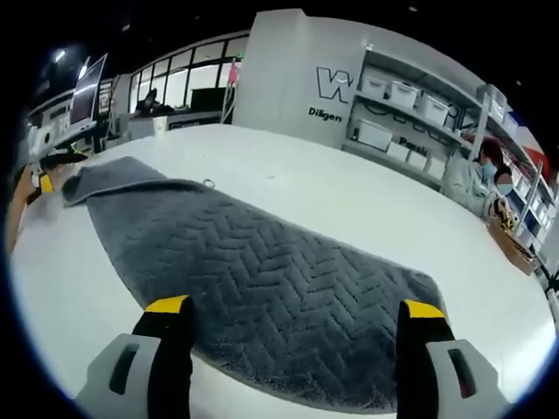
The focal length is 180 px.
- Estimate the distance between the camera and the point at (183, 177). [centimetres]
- 31.4 cm.
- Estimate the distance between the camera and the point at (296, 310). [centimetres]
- 13.3 cm.
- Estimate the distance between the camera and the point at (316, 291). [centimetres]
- 15.3 cm.
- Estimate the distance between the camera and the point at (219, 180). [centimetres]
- 32.8 cm.
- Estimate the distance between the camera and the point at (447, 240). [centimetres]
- 31.3 cm.
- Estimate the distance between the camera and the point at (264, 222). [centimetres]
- 22.4 cm.
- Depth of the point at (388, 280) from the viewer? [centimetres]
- 17.6 cm.
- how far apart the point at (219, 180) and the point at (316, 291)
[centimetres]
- 27.1 cm.
